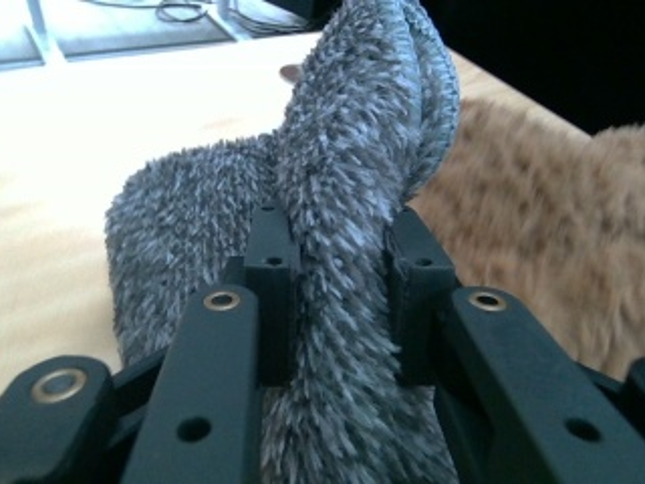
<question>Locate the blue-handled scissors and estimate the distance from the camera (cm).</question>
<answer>Not in frame.</answer>
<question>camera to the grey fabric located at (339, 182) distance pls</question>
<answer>9 cm.</answer>
